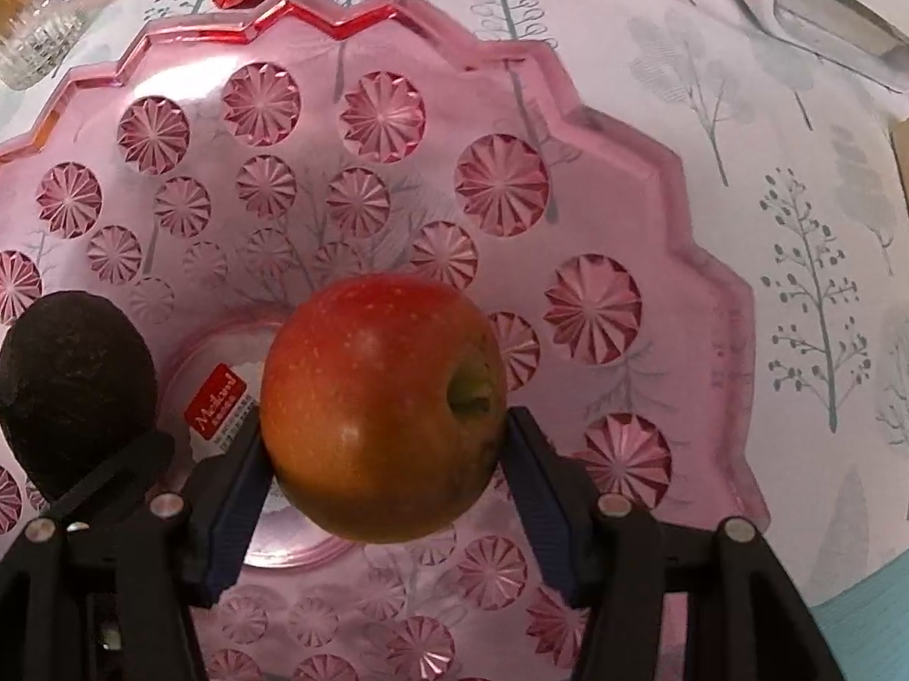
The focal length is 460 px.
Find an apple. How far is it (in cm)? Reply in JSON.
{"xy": [384, 386], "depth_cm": 8.4}
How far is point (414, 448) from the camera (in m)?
0.082
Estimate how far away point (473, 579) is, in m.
0.115
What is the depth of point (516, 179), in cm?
12.2
